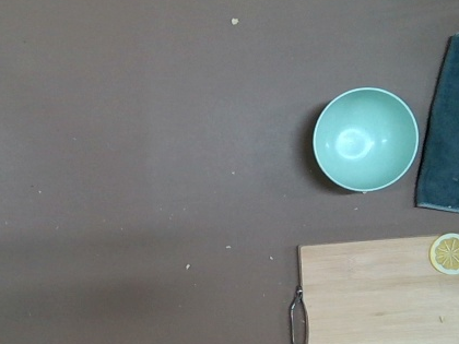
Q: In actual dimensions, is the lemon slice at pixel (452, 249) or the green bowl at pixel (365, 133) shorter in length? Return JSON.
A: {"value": "lemon slice"}
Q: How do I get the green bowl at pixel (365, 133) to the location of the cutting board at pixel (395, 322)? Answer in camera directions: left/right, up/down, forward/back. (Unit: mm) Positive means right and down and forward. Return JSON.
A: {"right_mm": 51, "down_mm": 267, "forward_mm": 18}
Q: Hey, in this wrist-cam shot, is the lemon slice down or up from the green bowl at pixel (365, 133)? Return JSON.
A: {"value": "down"}
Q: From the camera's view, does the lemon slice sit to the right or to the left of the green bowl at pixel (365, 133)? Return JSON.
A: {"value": "right"}
